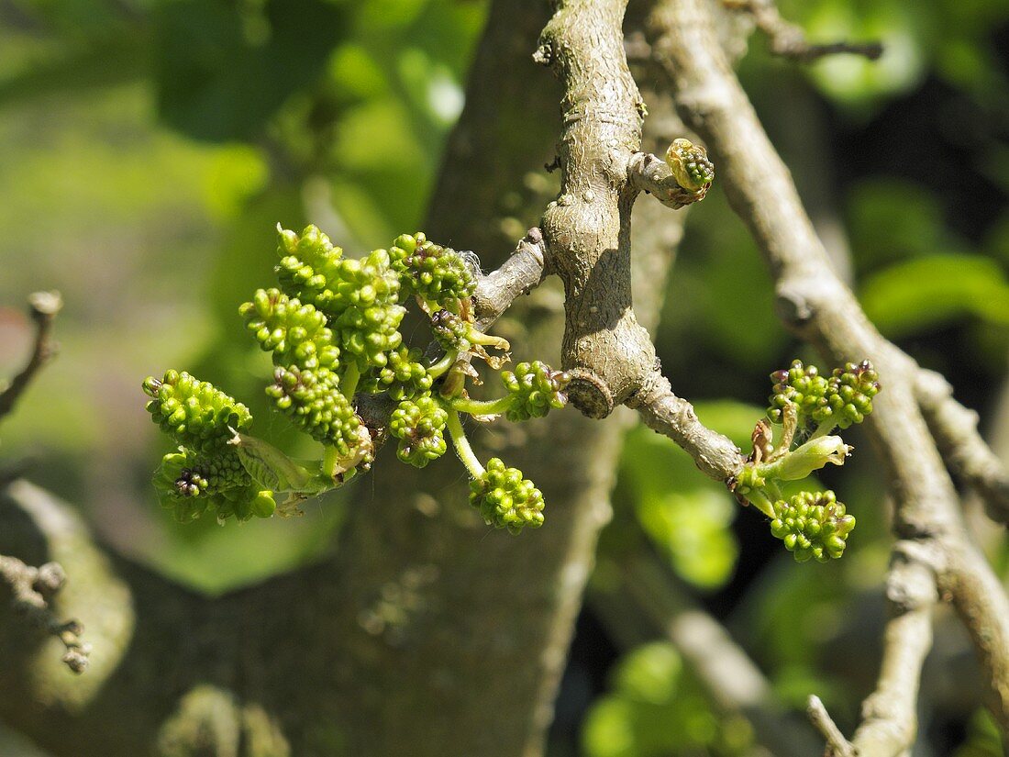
the bud cluster located at column 813, row 526 distance from viewpoint: 20 centimetres
the cluster of green buds located at column 341, row 369 real-world length: 5 centimetres
